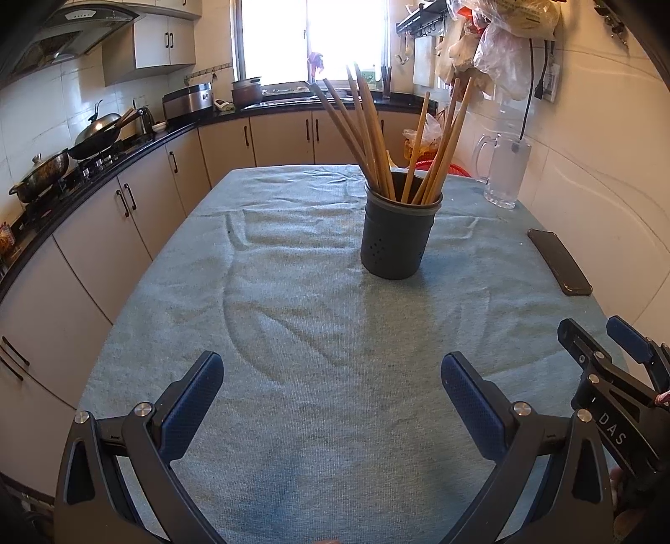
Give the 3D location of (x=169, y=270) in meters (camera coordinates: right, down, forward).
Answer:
(-0.225, -0.012, 0.304)

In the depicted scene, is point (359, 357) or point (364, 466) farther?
point (359, 357)

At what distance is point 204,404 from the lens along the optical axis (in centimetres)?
8.7

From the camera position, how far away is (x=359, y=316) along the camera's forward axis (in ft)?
0.839

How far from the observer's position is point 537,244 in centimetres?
34.7

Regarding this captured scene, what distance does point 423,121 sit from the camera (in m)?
0.252

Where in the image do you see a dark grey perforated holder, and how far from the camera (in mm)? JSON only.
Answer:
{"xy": [396, 238], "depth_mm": 253}

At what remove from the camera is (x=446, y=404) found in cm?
18.4

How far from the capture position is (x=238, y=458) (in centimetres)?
15.2

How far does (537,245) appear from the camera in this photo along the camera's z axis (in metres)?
0.345

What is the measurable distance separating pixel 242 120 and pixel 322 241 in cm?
134.5

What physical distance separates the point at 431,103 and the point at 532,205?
40.73 inches

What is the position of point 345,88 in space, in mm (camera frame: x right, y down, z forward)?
(91, -1444, 1556)

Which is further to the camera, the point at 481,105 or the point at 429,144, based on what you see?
the point at 429,144

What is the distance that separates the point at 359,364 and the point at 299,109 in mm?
1430

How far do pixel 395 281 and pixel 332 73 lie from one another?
1975 millimetres

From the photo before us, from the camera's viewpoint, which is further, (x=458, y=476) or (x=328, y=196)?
(x=328, y=196)

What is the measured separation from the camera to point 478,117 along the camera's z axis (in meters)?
0.745
